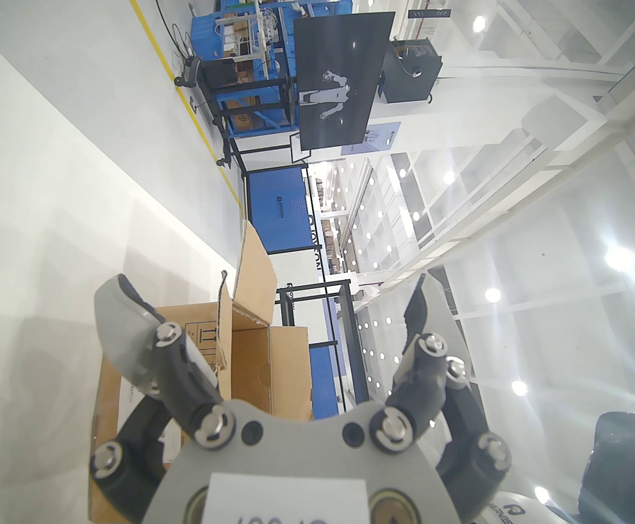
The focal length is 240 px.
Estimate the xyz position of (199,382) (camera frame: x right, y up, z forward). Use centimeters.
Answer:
(-3.3, -3.7, 7.4)

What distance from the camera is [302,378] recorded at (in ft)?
1.912

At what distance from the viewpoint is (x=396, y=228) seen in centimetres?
563.8

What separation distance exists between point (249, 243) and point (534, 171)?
16.613ft

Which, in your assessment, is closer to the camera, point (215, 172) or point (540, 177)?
point (215, 172)

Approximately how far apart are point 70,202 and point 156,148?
165.9 cm

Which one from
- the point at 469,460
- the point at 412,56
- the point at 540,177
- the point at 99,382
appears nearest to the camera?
the point at 469,460

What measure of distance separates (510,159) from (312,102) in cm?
360.0

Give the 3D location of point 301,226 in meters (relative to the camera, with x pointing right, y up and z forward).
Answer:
(-0.028, 0.610, 3.674)

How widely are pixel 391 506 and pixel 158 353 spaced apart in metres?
0.075

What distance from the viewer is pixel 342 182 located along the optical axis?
18.550ft

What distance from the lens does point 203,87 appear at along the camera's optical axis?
2.186 m

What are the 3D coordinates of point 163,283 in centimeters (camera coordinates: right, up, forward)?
(-24.8, -3.0, 41.6)

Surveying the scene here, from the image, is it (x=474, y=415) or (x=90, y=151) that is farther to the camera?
(x=90, y=151)

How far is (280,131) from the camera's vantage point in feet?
10.281

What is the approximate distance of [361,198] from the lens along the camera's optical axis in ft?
19.516

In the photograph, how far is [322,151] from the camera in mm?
3458

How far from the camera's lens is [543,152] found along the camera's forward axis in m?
3.304

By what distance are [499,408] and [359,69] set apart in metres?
5.836

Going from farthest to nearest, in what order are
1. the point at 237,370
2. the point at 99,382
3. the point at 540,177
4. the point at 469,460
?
the point at 540,177, the point at 237,370, the point at 99,382, the point at 469,460

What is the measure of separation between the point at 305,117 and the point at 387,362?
227.51 inches

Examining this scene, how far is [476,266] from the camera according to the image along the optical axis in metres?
4.551

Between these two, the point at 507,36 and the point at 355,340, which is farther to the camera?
the point at 507,36
